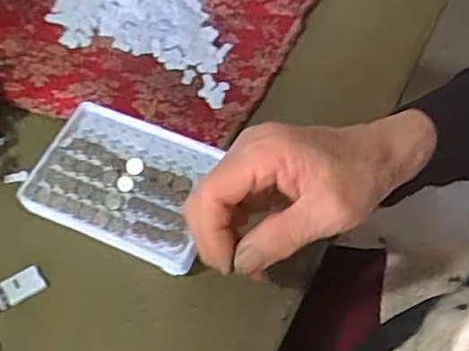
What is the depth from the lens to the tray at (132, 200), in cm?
43.8
